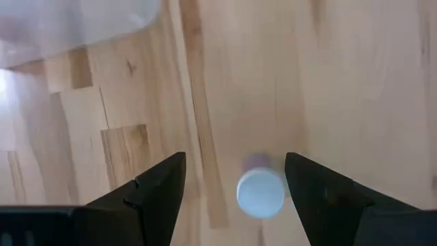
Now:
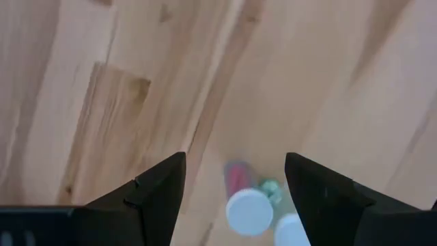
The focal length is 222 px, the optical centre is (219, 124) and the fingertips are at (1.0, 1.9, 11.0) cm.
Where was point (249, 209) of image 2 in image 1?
[258, 189]
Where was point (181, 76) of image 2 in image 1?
[166, 108]
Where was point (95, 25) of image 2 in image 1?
[89, 104]
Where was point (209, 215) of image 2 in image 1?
[256, 221]
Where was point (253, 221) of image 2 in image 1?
[265, 201]
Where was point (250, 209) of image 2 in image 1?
[259, 188]
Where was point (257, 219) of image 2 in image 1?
[269, 198]
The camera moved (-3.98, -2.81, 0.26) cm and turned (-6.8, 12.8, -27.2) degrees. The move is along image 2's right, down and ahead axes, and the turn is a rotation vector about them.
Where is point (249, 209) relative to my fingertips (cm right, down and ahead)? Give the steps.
In image 1: (258, 189)
Lens distortion: small
Without the rotation = (258, 189) rotated by (6.8, -12.8, 27.2) degrees = (182, 161)
Parallax in x = 182 − 249 = -67 px
Pixels from centre = 182 − 219 = -37 px
Depth = (focal length × move right − pixels from centre × move ahead) / parallax = (222 × (-3.98) − (-37) × 0.26) / (-67) = (-883.56 − (-9.62)) / (-67) = -873.94 / (-67) = 13.0 cm
Right of the camera = (x − centre x) × depth / focal length = (249 − 219) × 13.0 / 222 = 1.8 cm
Down from the camera = (y − centre y) × depth / focal length = (209 − 124) × 13.0 / 222 = 5.0 cm
From the fingertips = (right, down, depth) − fingertips = (1.8, 5.0, 13.0) − (1.0, 1.9, 11.0) = (0.8, 3.1, 2.0) cm
Is that point where the fingertips would close? no
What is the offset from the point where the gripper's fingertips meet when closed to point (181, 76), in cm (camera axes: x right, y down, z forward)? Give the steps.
In image 1: (166, 108)
Lens distortion: small
Without the rotation = (166, 108) rotated by (6.8, -12.8, 27.2) degrees = (131, 42)
Parallax in x = 131 − 181 = -50 px
Pixels from centre = 131 − 219 = -88 px
Depth = (focal length × move right − pixels from centre × move ahead) / parallax = (222 × (-3.98) − (-88) × 0.26) / (-50) = (-883.56 − (-22.88)) / (-50) = -860.68 / (-50) = 17.2 cm
Right of the camera = (x − centre x) × depth / focal length = (181 − 219) × 17.2 / 222 = -2.9 cm
Down from the camera = (y − centre y) × depth / focal length = (76 − 124) × 17.2 / 222 = -3.7 cm
From the fingertips = (right, down, depth) − fingertips = (-2.9, -3.7, 17.2) − (1.0, 1.9, 11.0) = (-3.9, -5.6, 6.2) cm
Is that point where the fingertips would close? no
